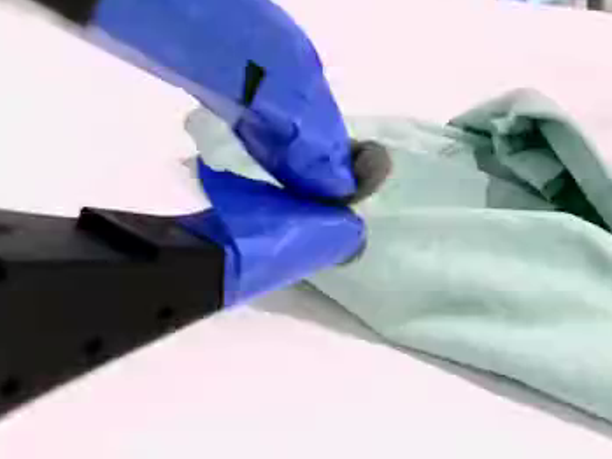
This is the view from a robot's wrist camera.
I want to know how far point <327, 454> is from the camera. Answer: 169 mm
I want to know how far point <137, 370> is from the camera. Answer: 202 mm
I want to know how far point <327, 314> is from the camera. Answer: 218 mm
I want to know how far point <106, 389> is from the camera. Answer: 196 mm
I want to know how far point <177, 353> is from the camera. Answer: 207 mm
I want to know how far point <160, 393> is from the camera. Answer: 193 mm
